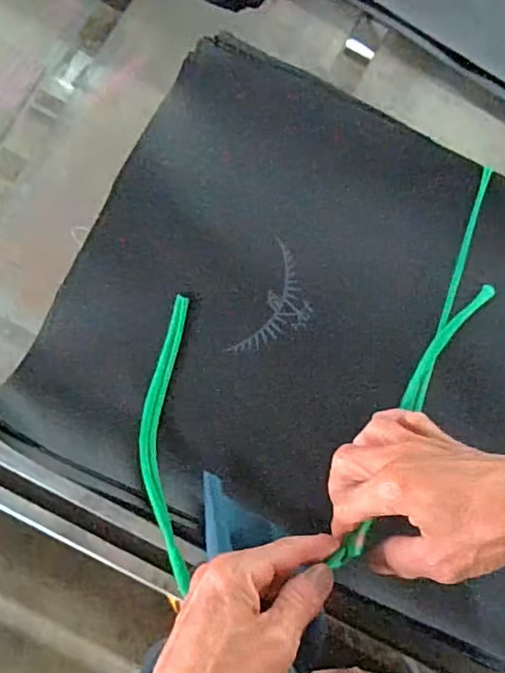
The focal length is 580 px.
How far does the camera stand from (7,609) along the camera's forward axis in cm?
114.1

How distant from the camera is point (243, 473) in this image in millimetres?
390

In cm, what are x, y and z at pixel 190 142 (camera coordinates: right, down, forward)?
(-3.9, -13.5, 44.6)

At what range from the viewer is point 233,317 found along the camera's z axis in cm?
42.3

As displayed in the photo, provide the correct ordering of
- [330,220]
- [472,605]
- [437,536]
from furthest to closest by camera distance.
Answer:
[330,220], [472,605], [437,536]

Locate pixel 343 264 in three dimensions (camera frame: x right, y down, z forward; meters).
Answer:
(0.070, -0.050, 0.430)

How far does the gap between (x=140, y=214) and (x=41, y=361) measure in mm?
122

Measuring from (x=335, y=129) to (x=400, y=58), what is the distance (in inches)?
7.73

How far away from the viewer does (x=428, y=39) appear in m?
0.594

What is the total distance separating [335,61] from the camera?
0.588 m

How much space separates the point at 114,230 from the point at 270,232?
4.26 inches

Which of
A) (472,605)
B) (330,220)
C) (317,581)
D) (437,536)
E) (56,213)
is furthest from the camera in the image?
(56,213)

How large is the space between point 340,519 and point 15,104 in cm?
47.2

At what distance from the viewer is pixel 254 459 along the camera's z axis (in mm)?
394

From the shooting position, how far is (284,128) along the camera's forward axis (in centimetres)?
45.1

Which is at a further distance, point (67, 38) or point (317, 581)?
point (67, 38)

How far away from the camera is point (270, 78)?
18.01 inches

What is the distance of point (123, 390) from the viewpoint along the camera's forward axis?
1.369ft

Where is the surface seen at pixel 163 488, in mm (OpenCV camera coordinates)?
(-56, 102, 384)

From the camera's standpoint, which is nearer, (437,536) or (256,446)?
(437,536)

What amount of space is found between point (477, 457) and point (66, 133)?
0.463m

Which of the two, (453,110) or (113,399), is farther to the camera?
(453,110)

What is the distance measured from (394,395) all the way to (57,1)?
1.562 feet
